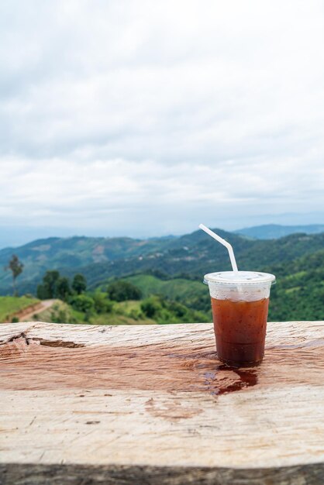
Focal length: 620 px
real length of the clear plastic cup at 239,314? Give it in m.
Around 0.128 m long.
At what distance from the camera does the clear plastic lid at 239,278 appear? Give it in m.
0.844 m or so.
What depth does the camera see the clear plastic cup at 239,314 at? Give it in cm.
Approximately 84.5 cm.
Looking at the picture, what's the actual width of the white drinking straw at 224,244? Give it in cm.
That'd be about 0.6 cm.
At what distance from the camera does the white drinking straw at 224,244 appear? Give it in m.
Around 0.848 m.
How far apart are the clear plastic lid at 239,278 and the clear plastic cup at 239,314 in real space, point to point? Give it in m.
0.049 m
